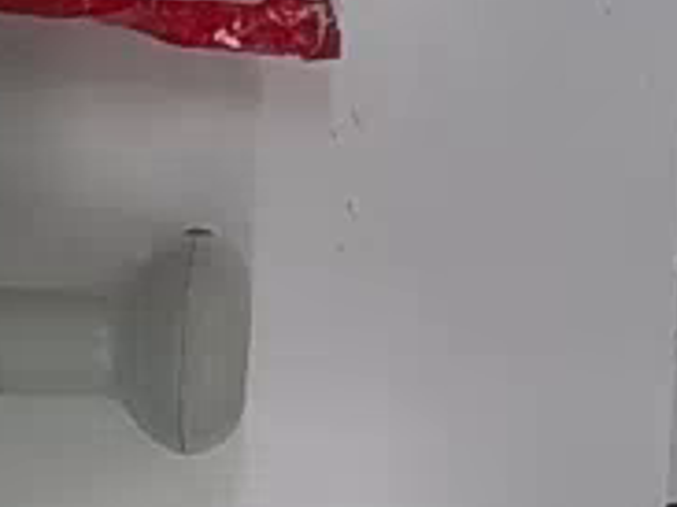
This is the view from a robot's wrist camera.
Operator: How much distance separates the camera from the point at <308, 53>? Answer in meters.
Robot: I'd say 0.289 m.
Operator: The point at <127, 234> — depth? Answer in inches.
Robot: Close to 11.0 in.
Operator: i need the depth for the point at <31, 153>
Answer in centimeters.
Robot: It's about 26.0 cm away.
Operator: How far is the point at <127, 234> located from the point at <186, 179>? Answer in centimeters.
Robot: Roughly 3.1 cm.
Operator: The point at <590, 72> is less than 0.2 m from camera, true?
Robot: nope
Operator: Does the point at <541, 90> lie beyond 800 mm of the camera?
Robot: nope
